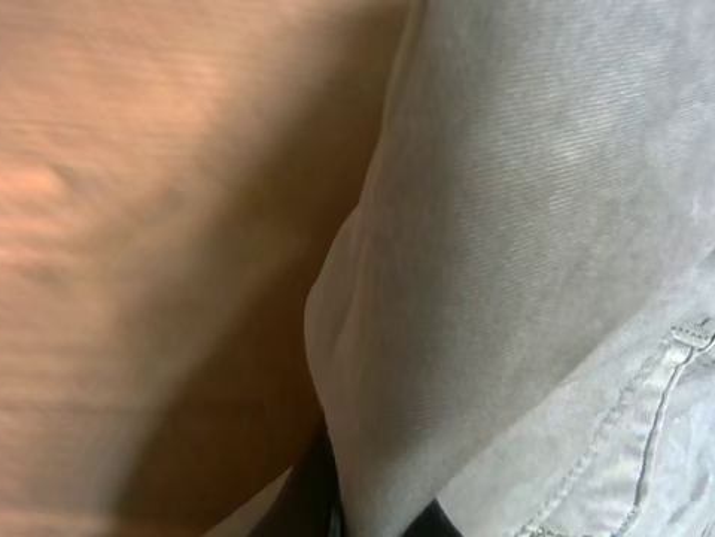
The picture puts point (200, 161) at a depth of 174 millimeters.
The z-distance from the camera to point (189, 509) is 180 millimeters.
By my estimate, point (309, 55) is 177 millimeters from the camera.
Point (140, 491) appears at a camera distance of 177 millimeters.
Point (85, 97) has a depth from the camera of 169 millimeters.
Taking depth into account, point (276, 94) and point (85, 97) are 66 millimeters apart.
